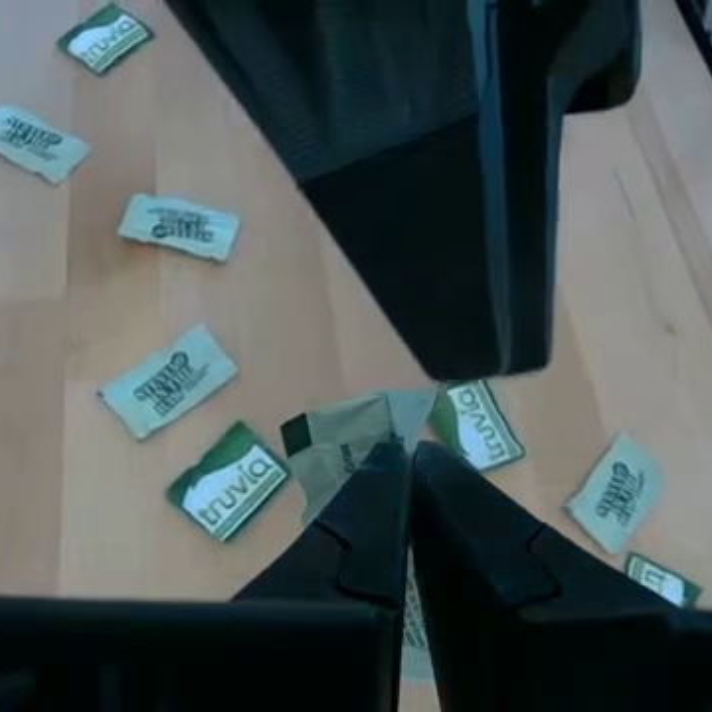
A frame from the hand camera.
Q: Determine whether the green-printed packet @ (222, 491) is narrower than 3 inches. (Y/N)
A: Y
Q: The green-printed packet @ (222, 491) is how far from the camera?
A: Approximately 30 centimeters
